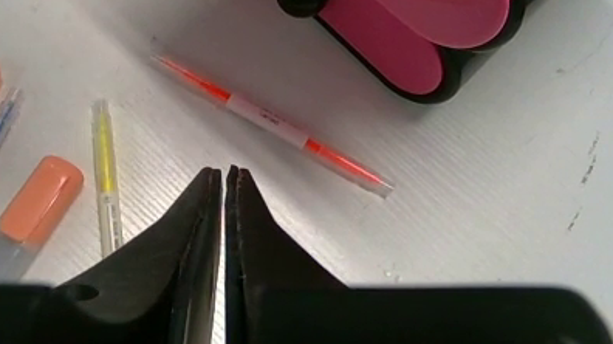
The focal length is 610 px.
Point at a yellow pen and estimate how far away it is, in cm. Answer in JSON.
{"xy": [106, 175], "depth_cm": 30.6}
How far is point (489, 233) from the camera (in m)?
0.33
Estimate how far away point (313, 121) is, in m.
0.34
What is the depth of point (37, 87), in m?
0.33
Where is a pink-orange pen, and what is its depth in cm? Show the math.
Location: (333, 160)
Edge pixels: (154, 55), (389, 191)
Span in the image = √((389 − 154)² + (191 − 55)²) = 272 px
True span ≈ 15.1 cm
Depth = focal length × true span / span in the image = 610 × 15.1 / 272 = 33.9 cm
